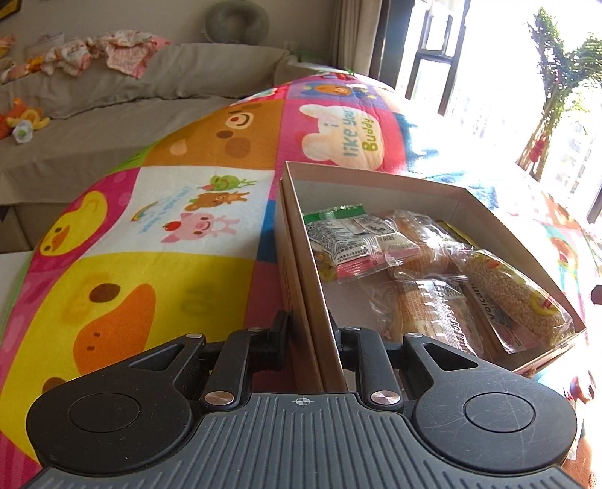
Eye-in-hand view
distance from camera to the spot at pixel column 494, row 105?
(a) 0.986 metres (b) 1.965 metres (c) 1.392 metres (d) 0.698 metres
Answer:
(b) 1.965 metres
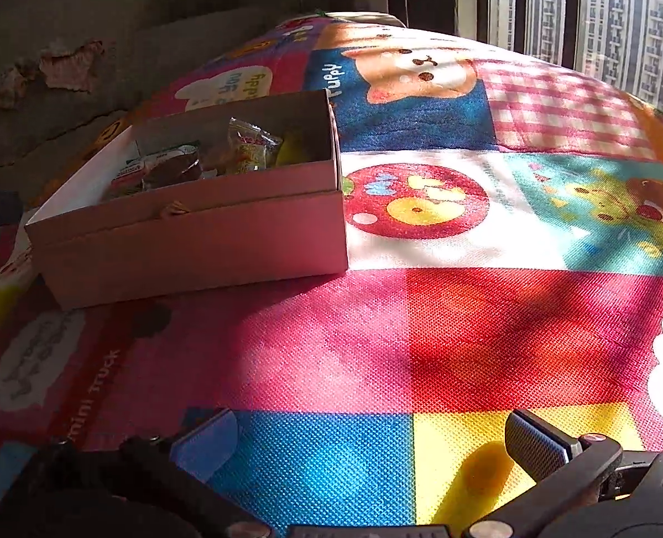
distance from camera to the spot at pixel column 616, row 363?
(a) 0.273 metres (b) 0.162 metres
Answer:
(b) 0.162 metres
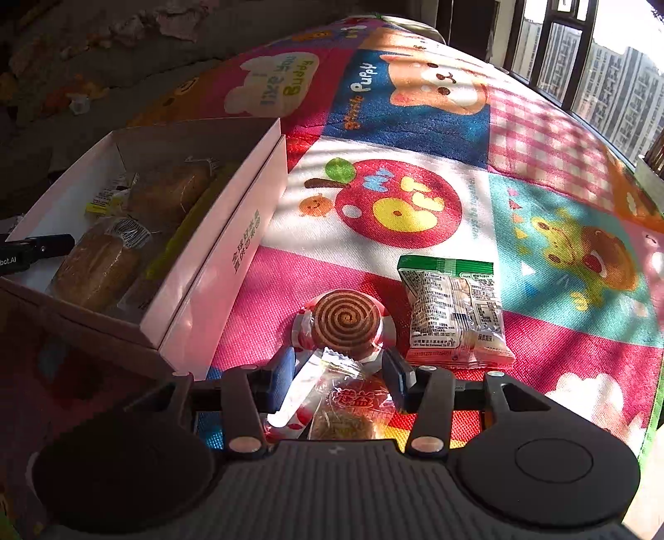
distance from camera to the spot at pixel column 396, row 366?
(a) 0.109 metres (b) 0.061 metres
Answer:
(a) 0.109 metres
